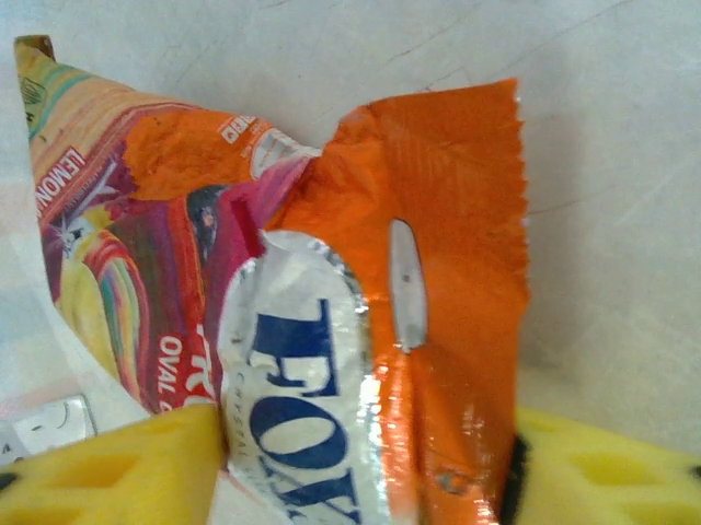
Given 2 in, is the crumpled orange packet at pixel (438, 219) nearer the camera than that? -> No.
Give a pixel on the tabletop, and its distance along the optical axis in inches. -> (613, 109), 3 in
